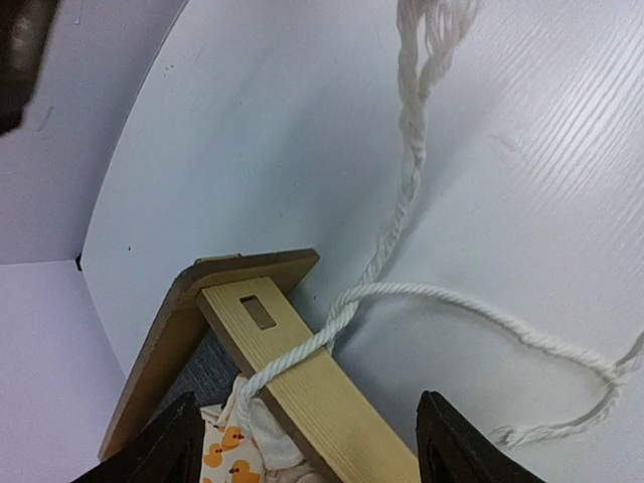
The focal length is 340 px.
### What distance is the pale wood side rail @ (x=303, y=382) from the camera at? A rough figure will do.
16 centimetres

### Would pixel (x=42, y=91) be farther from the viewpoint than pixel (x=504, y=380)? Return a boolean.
true

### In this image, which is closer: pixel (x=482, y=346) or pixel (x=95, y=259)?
pixel (x=482, y=346)

